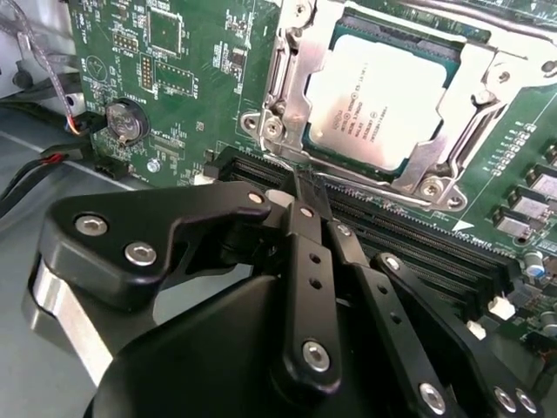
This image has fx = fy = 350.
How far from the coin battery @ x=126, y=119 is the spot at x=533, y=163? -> Approx. 17.9 cm.
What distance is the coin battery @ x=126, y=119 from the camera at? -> Approx. 17.3 cm.
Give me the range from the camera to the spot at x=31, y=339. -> Approx. 13.2 cm.
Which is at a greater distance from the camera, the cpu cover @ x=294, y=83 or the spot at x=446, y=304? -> The spot at x=446, y=304.
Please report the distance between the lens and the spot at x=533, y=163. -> Approx. 12.4 cm.
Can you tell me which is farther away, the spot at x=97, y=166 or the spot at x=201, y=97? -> The spot at x=97, y=166.
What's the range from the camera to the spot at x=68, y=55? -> Approx. 19.1 cm.
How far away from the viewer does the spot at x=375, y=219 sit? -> Approx. 15.8 cm.
